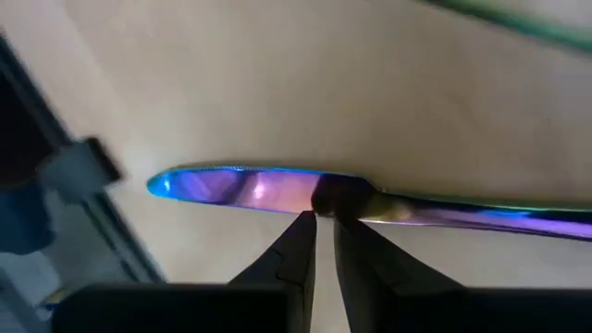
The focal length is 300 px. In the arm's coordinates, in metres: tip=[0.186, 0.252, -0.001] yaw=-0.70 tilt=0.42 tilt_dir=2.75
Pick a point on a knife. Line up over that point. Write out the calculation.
Knife: at (267, 190)
Where the gripper would land: (331, 210)
Error right in the picture ~ -0.024 m
Error up in the picture ~ 0.005 m
Picture right, in the arm's axes = (cos(yaw), sin(yaw)) = (cos(-0.70), sin(-0.70)) = (0.765, -0.644)
Picture up, in the arm's axes = (-sin(yaw), cos(yaw)) = (0.644, 0.765)
Move = error right * picture right + error up * picture up = -0.024 * (0.765, -0.644) + 0.005 * (0.644, 0.765) = (-0.015, 0.019) m
Target = tip + move = (0.186, 0.252) + (-0.015, 0.019) = (0.171, 0.271) m
Length of the move = sqrt((-0.015)**2 + 0.019**2) = 0.024 m
Already lined up (within 0.02 m)? 0.024 >= 0.02, so no
